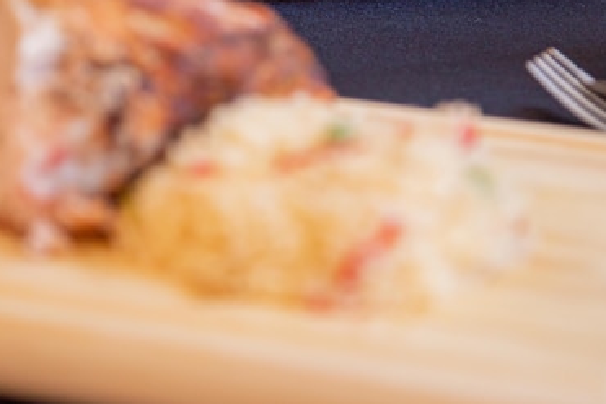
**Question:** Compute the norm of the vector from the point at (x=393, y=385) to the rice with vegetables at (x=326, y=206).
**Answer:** Roughly 0.066 metres

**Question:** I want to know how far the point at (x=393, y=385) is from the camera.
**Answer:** Roughly 0.765 metres

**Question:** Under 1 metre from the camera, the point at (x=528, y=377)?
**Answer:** Yes

